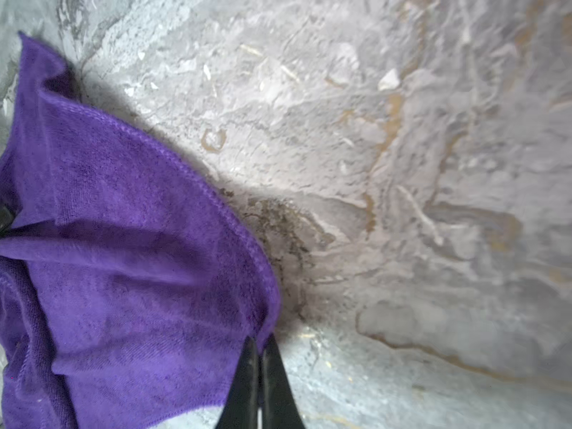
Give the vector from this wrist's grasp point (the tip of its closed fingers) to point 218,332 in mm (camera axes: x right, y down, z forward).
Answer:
(-19, 2, 14)

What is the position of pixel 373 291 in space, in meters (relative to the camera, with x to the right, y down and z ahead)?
(0.033, 0.028, 0.098)

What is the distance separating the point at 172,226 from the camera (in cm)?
11.8

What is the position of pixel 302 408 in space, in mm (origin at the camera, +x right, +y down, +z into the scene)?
(7, 87, 117)

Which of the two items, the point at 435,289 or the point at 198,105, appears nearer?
the point at 435,289

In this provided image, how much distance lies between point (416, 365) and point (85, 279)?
18.0cm

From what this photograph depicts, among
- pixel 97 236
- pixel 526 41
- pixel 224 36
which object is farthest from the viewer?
pixel 97 236

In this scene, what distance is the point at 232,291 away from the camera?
0.11 m

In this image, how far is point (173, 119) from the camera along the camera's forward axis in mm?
117

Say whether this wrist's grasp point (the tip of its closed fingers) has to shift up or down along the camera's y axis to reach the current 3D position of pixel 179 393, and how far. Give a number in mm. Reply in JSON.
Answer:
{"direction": "down", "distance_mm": 44}

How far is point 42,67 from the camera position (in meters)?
0.14

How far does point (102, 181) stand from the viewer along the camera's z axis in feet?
0.42

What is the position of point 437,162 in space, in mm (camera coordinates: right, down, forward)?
(49, -16, 85)

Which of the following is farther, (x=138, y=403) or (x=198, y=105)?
(x=138, y=403)

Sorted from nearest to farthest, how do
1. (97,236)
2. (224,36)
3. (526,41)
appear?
(526,41) → (224,36) → (97,236)

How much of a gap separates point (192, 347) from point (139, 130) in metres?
0.11

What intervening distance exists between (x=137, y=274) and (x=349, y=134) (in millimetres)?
123

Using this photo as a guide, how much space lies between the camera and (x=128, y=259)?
12.2cm

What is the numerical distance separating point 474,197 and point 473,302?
33mm

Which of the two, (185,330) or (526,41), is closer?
(526,41)

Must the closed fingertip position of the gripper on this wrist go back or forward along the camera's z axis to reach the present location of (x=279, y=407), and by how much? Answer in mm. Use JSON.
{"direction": "back", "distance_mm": 31}

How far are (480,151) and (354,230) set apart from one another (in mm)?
44

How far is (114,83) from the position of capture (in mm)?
127

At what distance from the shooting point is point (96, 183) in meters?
0.13

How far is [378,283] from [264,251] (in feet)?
0.16

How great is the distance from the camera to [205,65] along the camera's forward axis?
107 mm

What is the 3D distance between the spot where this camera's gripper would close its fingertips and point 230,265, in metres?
0.03
